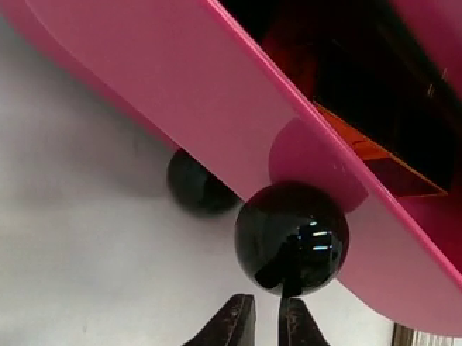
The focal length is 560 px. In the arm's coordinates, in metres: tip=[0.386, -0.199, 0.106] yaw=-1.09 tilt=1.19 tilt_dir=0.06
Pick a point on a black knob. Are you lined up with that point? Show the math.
Black knob: pixel (290, 227)
Where the gripper would land if lowered vertically: (109, 310)
Offset right in the image ~ -0.005 m (as if seen from straight overhead; perspective puts the point's pixel right of the landing spot)
Offset up in the image ~ 0.020 m
Image right, in the arm's axes = (cos(yaw), sin(yaw)) = (cos(-1.09), sin(-1.09)) = (0.462, -0.887)
Image up, in the arm's axes = (-sin(yaw), cos(yaw)) = (0.887, 0.462)
Move = offset right * image right + offset up * image up = -0.005 * (0.462, -0.887) + 0.020 * (0.887, 0.462) = (0.015, 0.014) m
Target = tip + move = (0.386, -0.199) + (0.015, 0.014) = (0.401, -0.185) m
Length of the move = sqrt(0.015**2 + 0.014**2) = 0.021 m
Lined up (within 0.02 m)? 0.021 >= 0.02, so no
